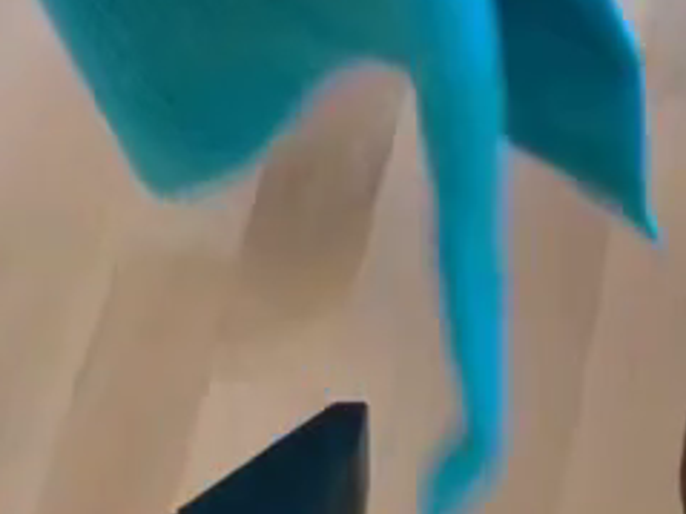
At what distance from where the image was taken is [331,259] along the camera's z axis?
369mm

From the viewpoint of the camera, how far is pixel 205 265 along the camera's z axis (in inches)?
14.69

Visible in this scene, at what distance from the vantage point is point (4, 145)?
394mm

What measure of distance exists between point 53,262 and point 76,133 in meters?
0.055

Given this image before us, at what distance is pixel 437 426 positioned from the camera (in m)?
0.347

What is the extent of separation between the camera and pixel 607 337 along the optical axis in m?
0.350

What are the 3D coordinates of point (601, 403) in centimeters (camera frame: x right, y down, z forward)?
(9.9, 5.6, 34.4)

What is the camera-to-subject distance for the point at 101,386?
14.32 inches

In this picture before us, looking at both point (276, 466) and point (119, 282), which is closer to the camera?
point (276, 466)

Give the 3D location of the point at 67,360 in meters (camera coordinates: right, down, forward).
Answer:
(-0.104, 0.040, 0.368)

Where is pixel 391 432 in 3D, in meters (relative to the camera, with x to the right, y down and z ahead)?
(0.019, 0.066, 0.349)

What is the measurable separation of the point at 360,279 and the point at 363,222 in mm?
24

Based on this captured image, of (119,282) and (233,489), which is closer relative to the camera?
(233,489)

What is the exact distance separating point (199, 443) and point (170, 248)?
0.078m

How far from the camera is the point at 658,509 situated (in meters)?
0.331

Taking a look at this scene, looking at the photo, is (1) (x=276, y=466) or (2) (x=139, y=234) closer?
(1) (x=276, y=466)

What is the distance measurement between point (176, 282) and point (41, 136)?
85 millimetres

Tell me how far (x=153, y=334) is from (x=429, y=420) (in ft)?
0.365

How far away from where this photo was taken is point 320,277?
368 mm

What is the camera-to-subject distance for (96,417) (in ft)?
1.184

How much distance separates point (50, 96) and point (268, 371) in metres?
0.148
